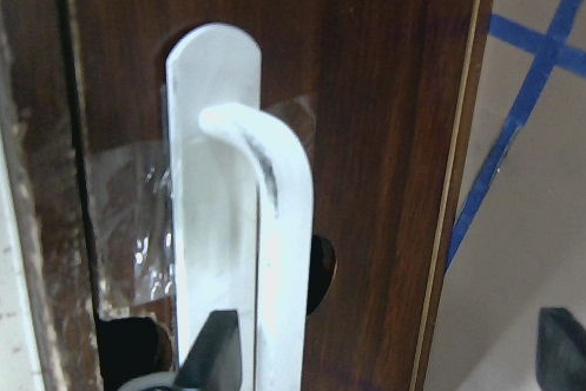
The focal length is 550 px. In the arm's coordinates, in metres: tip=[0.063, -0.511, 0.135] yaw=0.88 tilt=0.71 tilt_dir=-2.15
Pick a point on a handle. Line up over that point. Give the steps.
Handle: at (281, 264)
Where the gripper would land: (564, 209)
Offset right in the image ≈ -0.014 m
Offset up in the image ≈ 0.023 m (measured parallel to the ground, though from here the point appears below the landing spot)
Image right, in the arm's axes = (cos(yaw), sin(yaw)) = (cos(0.88), sin(0.88)) = (0.637, 0.771)
Image up, in the arm's axes = (-sin(yaw), cos(yaw)) = (-0.771, 0.637)
Move = offset right · image right + offset up · image up = -0.014 · (0.637, 0.771) + 0.023 · (-0.771, 0.637) = (-0.027, 0.004) m
Target = tip + move = (0.063, -0.511) + (-0.027, 0.004) = (0.036, -0.507) m
Length of the move = √((-0.027)² + 0.004²) = 0.027 m
Lined up before moving (within 0.02 m)? 0.027 ≥ 0.02, so no
